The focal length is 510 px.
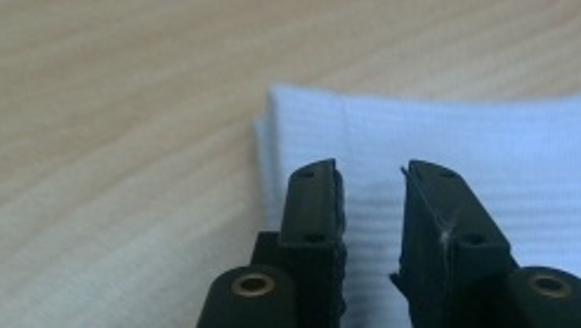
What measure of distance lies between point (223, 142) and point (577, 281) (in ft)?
0.345

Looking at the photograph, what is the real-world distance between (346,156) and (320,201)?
55mm

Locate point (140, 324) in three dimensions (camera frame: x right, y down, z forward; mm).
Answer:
(-36, 39, 126)

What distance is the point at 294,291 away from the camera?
68 millimetres

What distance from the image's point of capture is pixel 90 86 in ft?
0.533

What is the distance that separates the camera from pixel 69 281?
5.16 inches

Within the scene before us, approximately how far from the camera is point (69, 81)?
0.163 meters

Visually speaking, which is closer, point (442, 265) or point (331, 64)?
point (442, 265)

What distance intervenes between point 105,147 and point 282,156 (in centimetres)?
5.4

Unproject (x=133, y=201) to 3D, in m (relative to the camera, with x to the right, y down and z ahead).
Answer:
(-0.043, 0.010, 0.143)

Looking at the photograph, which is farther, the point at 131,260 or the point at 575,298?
the point at 131,260

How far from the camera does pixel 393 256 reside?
122 mm

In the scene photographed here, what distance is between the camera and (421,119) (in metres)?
0.153

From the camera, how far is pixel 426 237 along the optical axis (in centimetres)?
8.4

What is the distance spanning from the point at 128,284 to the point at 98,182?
0.104 ft

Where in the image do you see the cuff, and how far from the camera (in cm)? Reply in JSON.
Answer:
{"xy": [485, 178], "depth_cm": 13.8}

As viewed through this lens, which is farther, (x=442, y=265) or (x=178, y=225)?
(x=178, y=225)

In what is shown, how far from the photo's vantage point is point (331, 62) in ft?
0.553
